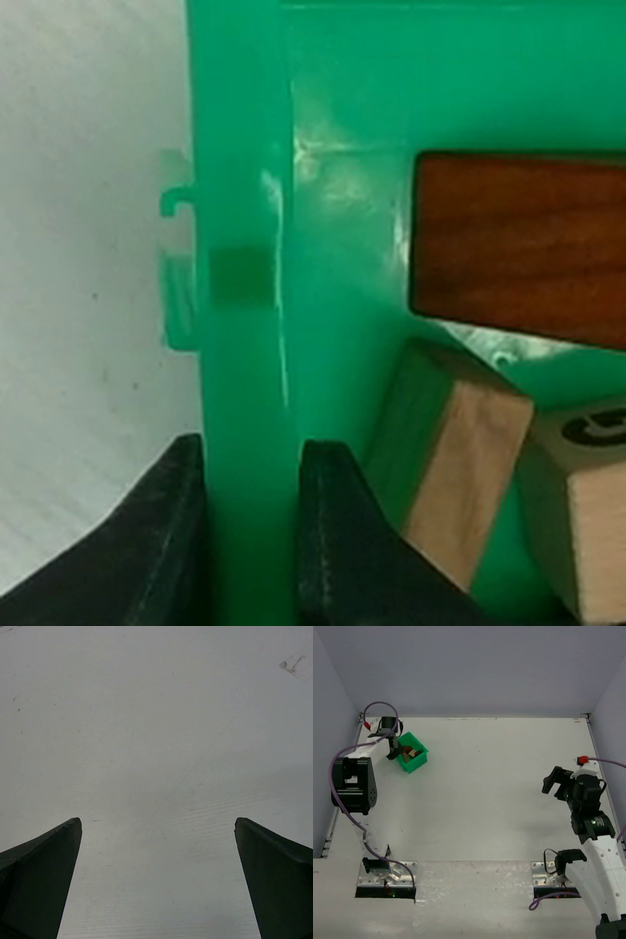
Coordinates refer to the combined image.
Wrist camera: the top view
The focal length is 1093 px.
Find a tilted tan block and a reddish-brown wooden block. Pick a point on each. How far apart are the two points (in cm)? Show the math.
Tilted tan block: pixel (442, 462), depth ≈ 18.4 cm
Reddish-brown wooden block: pixel (557, 247), depth ≈ 18.0 cm
Gap across the image ≈ 4.0 cm
Depth gap = 18.4 − 18.0 = 0.4 cm
Straight-line distance = √(gap across the image² + depth gap²) = √(4.0² + 0.4²) = 4.0 cm
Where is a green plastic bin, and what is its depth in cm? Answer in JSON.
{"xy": [239, 77], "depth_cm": 12.2}
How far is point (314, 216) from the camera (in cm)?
19.6
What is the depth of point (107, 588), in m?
0.10
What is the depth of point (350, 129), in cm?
19.4
